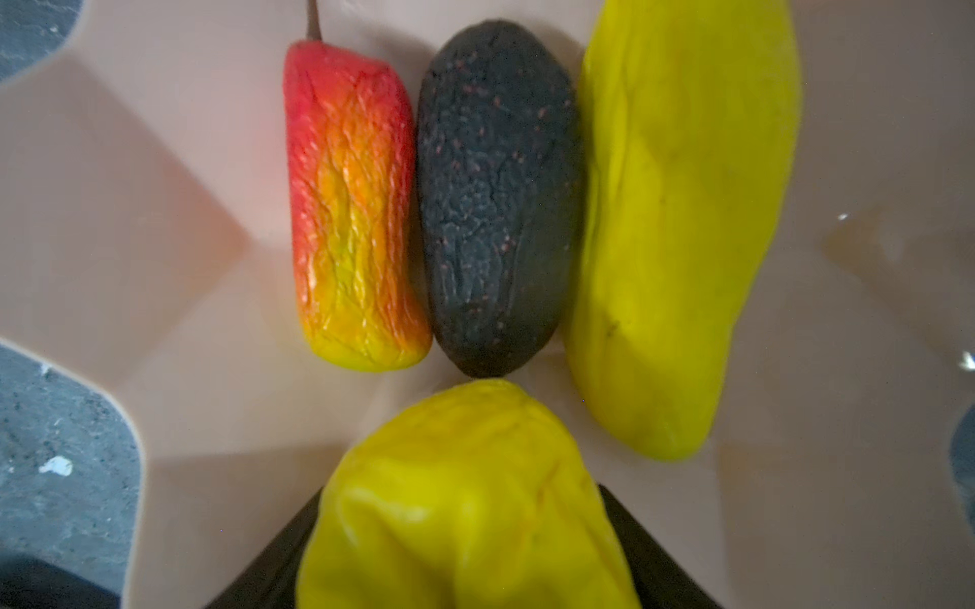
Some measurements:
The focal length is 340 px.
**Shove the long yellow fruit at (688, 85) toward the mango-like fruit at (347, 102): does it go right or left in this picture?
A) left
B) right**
A

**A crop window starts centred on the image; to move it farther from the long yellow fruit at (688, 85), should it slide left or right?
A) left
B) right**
A

